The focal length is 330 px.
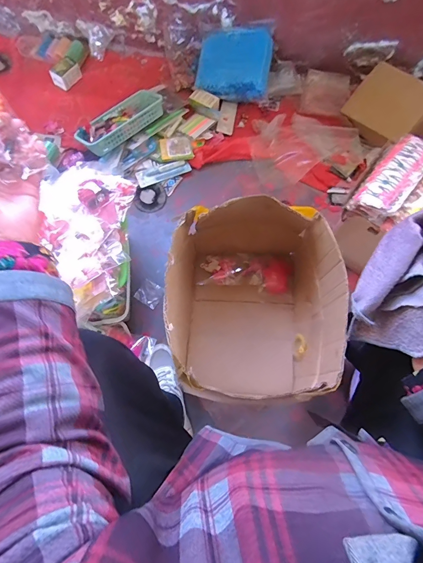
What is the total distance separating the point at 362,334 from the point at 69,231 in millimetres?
508

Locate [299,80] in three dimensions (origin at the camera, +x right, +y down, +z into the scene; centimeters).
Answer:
(29.7, -67.9, 111.9)

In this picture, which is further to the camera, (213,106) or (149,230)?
(213,106)

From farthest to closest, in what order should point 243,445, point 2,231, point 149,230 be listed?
point 149,230 > point 243,445 > point 2,231

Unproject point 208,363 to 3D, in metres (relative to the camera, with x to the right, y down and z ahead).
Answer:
(-0.007, 0.202, 0.811)

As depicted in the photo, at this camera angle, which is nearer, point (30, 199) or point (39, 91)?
point (30, 199)

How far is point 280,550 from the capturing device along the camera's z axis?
0.19 meters

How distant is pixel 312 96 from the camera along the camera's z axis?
1114mm

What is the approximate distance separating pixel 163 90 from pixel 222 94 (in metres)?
0.20

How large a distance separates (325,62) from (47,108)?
3.081 ft

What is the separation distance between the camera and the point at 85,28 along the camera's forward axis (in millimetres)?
1117

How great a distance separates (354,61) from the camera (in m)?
1.10

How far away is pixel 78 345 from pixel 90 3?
1201 millimetres

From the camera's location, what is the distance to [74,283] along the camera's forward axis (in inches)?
22.59

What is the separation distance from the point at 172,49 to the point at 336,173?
693mm

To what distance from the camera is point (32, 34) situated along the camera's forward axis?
116.0 centimetres

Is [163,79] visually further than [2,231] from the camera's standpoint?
Yes

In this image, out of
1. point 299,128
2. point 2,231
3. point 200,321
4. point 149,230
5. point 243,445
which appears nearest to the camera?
point 2,231

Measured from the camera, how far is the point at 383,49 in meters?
1.05

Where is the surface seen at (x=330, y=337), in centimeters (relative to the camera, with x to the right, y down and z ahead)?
(23.7, 11.2, 66.0)

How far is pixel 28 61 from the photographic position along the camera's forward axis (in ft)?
3.79

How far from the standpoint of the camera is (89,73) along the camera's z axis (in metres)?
1.15

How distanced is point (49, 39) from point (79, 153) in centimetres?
52.1
